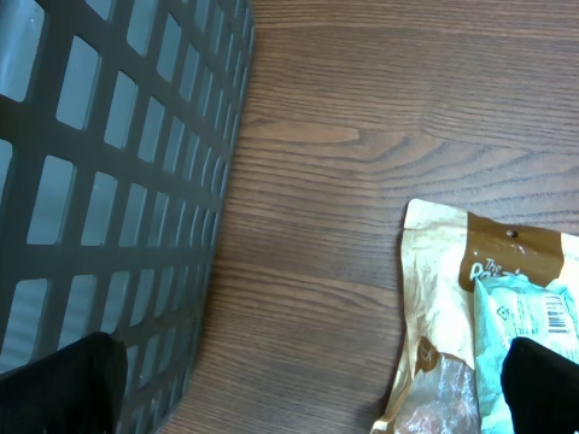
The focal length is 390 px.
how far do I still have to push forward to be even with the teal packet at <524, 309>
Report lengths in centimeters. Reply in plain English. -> Along the gripper's pointing direction, the teal packet at <524, 309> lies ahead of the fingertips by 12.5 cm.
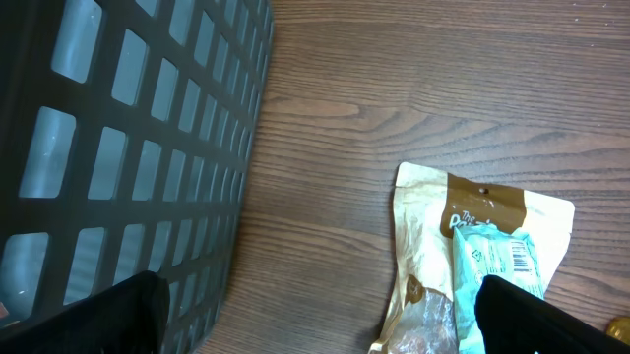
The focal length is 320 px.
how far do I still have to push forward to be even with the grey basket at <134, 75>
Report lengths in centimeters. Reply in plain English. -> Along the gripper's pointing direction, the grey basket at <134, 75> lies ahead of the fingertips by 5.4 cm.
